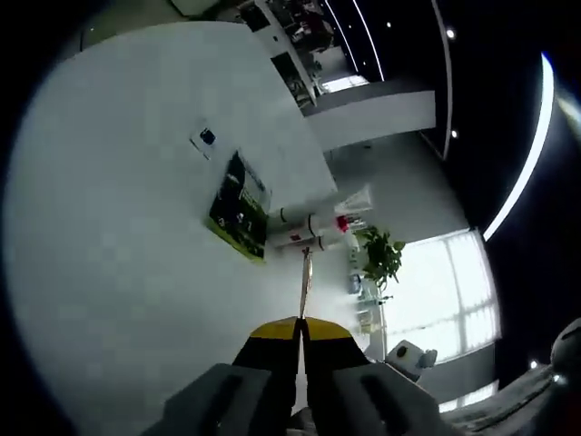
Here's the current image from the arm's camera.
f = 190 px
Can you tell how far the card @ (x=239, y=210) is from the camera? Use m. No need to be exact. It's 0.3 meters away.
Can you tell how far the bottles @ (x=312, y=227) is from the camera? Use m. No need to be exact. It's 0.3 meters away.
Can you tell how far pixel (x=377, y=203) is from the camera? Use m. No need to be exact. It's 2.7 meters away.
Can you tell how far pixel (x=443, y=252) is from the camera? Use m. No need to be exact. It's 2.0 meters away.
